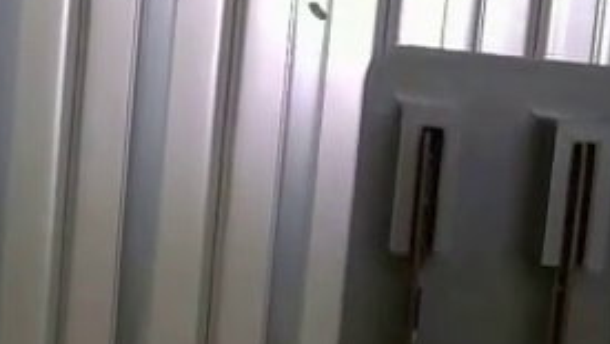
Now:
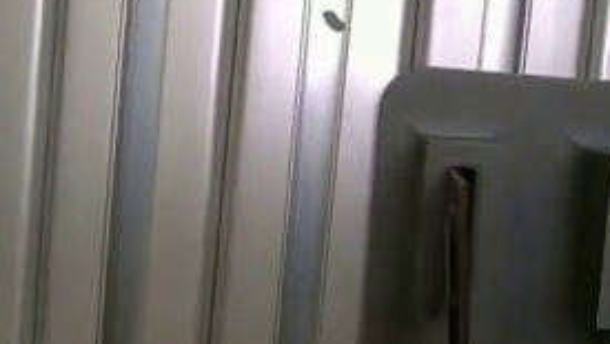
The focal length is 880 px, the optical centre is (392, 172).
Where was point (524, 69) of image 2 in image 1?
[481, 48]
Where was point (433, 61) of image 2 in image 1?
[403, 46]
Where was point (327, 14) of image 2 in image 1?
[312, 5]
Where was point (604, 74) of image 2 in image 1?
[550, 56]
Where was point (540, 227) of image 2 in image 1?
[494, 187]
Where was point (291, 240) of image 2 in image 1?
[282, 200]
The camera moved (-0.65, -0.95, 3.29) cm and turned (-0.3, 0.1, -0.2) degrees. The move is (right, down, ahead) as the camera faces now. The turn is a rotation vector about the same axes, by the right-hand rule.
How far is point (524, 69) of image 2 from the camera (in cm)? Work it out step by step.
Match in image 1: (481, 48)
Lens distortion: small
Corrected for the turn = (481, 48) rotated by (0.3, -0.1, 0.2) degrees = (480, 44)
Disparity in x = 480 − 524 = -44 px
Pixels from centre = 480 − 392 = 88 px
Depth = (focal length × move right − pixels from centre × move ahead) ÷ disparity = (880 × (-0.65) − 88 × 3.29) ÷ (-44) = (-572 − 289.52) ÷ (-44) = -861.52 ÷ (-44) = 19.6 cm
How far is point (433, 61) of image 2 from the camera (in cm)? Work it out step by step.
Match in image 1: (403, 46)
Lens distortion: small
Corrected for the turn = (403, 46) rotated by (0.3, -0.1, 0.2) degrees = (402, 41)
Disparity in x = 402 − 433 = -31 px
Pixels from centre = 402 − 392 = 10 px
Depth = (focal length × move right − pixels from centre × move ahead) ÷ disparity = (880 × (-0.65) − 10 × 3.29) ÷ (-31) = (-572 − 32.9) ÷ (-31) = -604.9 ÷ (-31) = 19.5 cm
